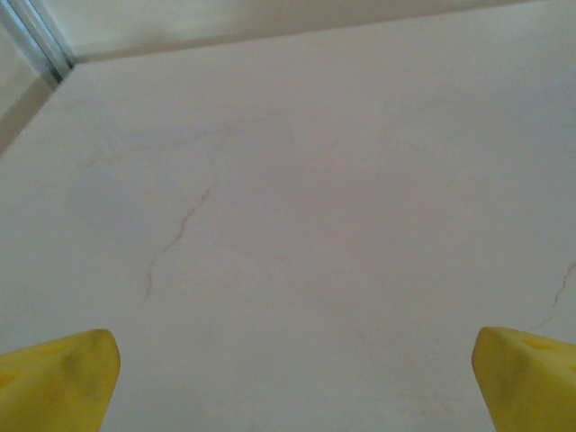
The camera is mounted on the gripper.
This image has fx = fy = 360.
Q: I'd like the distance from the camera to the point at x=416, y=195. Report lengths in meters. Tell me briefly.
A: That's 0.212 metres.
Q: Of the point at x=540, y=55 and the point at x=30, y=371, which lies nearer to the camera? Tell me briefly.
A: The nearer one is the point at x=30, y=371.
Q: From where this photo was taken, how far away is the point at x=547, y=256? Report lengths in meters. Tell me briefly.
A: Close to 0.174 metres.
Q: Give me the range from the camera to the point at x=486, y=369. Report lengths in meters. Tell me briefly.
A: 0.088 metres, roughly.
Q: For this image, determine the depth of the point at x=169, y=393. Report lengths in meters. Tell me briefly.
A: It's roughly 0.161 metres from the lens.
Q: How far back from the lens is the point at x=454, y=274? Report lengths in meters. Tell me briefly.
A: I'd say 0.176 metres.
